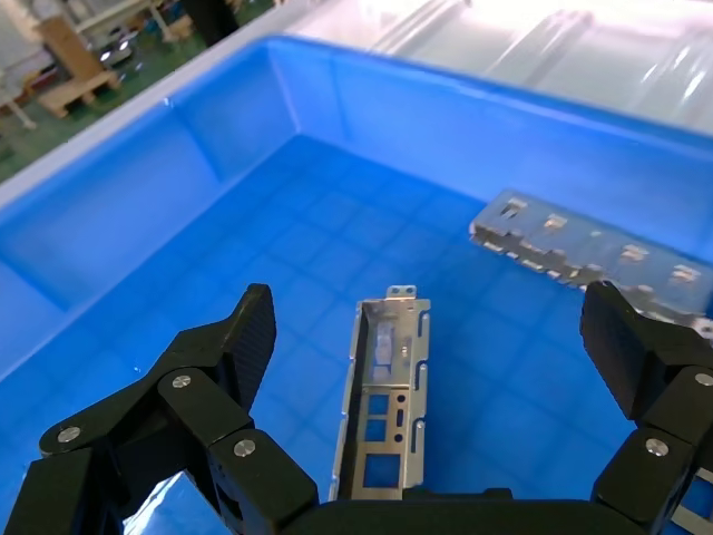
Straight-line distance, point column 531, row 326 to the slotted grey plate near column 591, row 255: 5.0 cm.
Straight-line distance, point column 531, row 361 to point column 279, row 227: 19.1 cm.
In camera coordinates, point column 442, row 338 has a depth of 25.5 cm.
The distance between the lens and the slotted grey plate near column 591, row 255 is 25.0 cm.
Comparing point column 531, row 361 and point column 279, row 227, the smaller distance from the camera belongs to point column 531, row 361.
